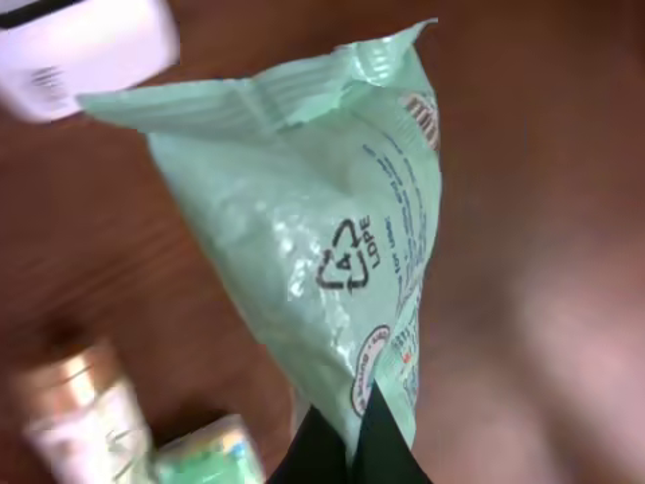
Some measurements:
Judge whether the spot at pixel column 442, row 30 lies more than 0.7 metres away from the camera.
No.
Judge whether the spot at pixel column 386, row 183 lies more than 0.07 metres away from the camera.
Yes.
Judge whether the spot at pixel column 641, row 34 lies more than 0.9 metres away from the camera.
No.
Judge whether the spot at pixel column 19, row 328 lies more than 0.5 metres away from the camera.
No.
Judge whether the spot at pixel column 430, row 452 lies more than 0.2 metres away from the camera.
Yes.
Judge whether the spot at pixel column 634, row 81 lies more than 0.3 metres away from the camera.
Yes.
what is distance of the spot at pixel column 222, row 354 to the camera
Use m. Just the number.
0.297
